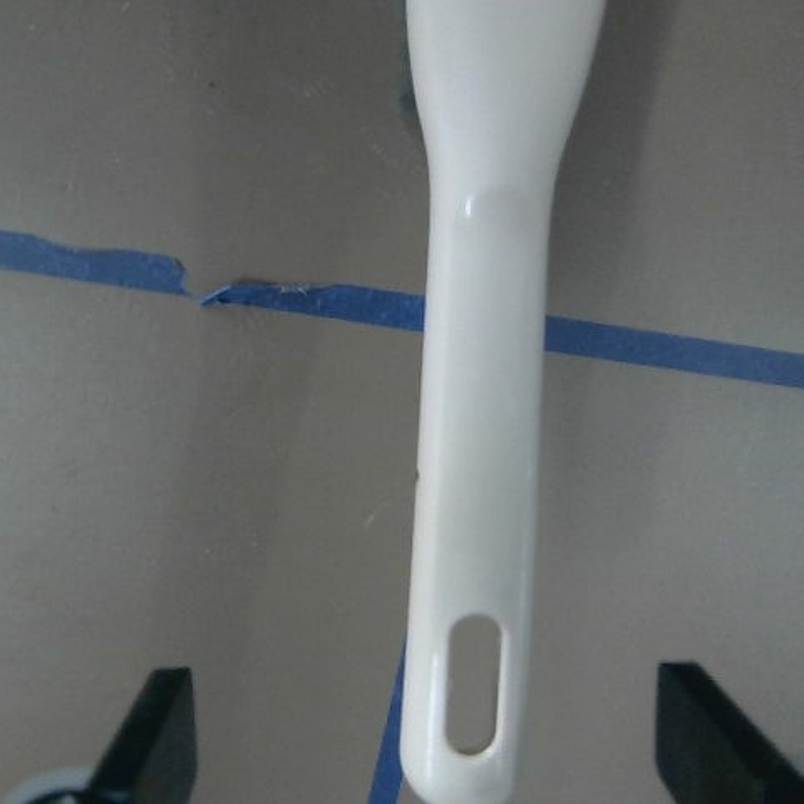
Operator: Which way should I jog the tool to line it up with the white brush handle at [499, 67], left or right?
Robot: right
